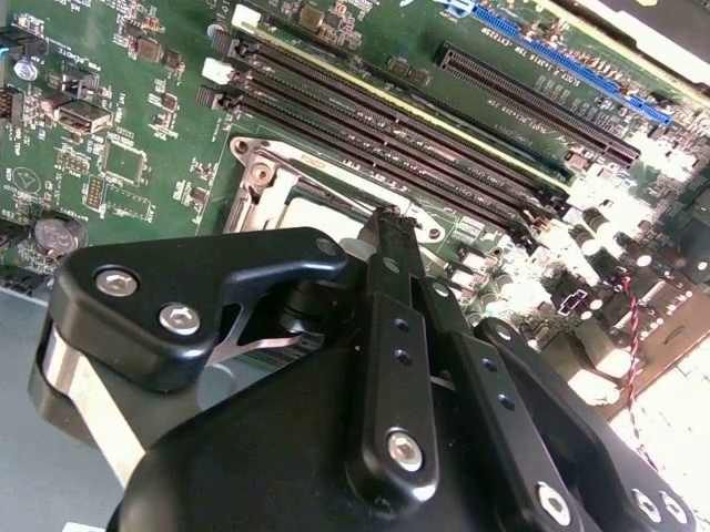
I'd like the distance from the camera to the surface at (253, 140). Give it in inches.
Its depth is about 7.1 inches.

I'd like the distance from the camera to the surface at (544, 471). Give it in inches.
Its depth is about 2.8 inches.

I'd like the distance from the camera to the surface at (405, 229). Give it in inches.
Its depth is about 6.1 inches.

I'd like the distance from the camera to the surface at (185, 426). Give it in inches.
Its depth is about 2.4 inches.

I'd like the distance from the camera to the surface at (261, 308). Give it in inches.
Its depth is about 4.2 inches.

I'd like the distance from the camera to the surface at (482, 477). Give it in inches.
Its depth is about 2.9 inches.

